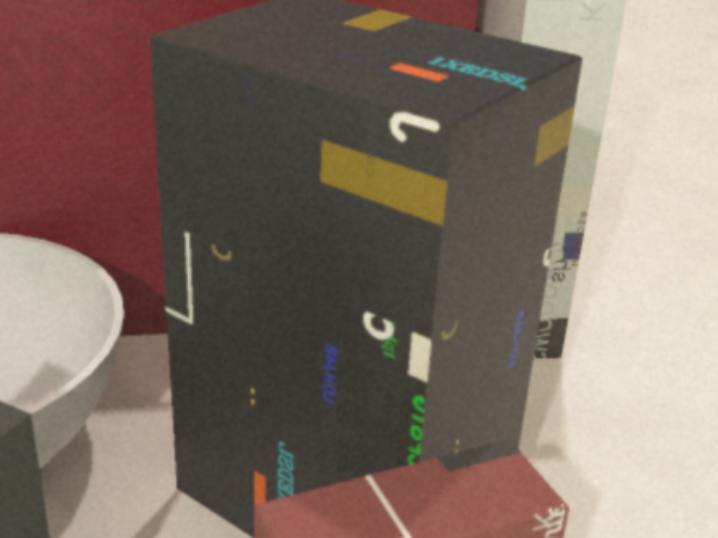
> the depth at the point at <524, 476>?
Approx. 0.24 metres
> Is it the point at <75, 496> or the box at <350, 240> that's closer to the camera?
The box at <350, 240>
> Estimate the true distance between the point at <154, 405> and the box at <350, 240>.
Approx. 0.17 metres
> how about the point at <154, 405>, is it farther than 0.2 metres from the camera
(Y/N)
Y
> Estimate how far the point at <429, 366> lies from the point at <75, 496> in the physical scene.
Approx. 0.16 metres
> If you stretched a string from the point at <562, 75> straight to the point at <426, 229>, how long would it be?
Approx. 0.06 metres
